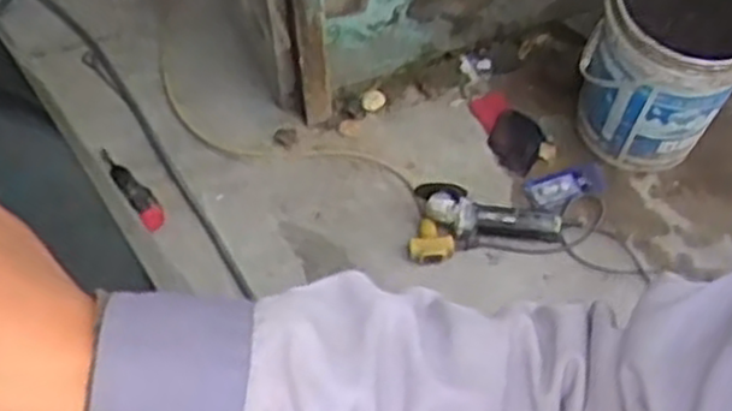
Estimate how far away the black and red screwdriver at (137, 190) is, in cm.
168.7
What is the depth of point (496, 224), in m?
1.649
